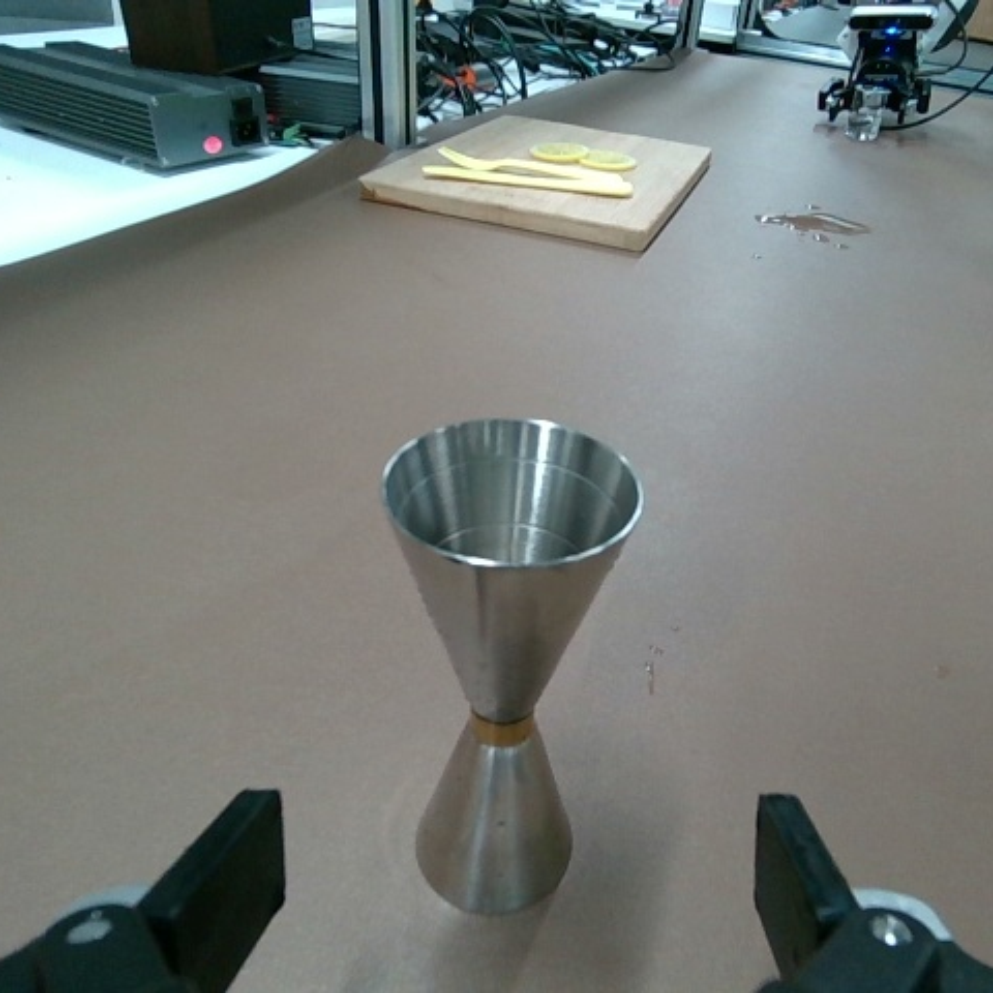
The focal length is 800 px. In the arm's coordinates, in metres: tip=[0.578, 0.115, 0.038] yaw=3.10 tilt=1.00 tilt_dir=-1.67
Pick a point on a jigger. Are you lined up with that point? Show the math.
Jigger: pixel (507, 654)
Going straight down, the gripper lands at: (516, 928)
Offset right in the image ≈ -0.004 m
Offset up in the image ≈ 0.011 m
Image right, in the arm's axes = (cos(yaw), sin(yaw)) = (cos(3.10), sin(3.10)) = (-0.999, 0.042)
Image up, in the arm's axes = (-sin(yaw), cos(yaw)) = (-0.042, -0.999)
Move = offset right × image right + offset up × image up = -0.004 × (-0.999, 0.042) + 0.011 × (-0.042, -0.999) = (0.004, -0.011) m
Goal = tip + move = (0.578, 0.115) + (0.004, -0.011) = (0.582, 0.104) m
Distance to move = √(0.004² + (-0.011)²) = 0.012 m
Lined up (within 0.02 m)? 0.012 < 0.02, so yes
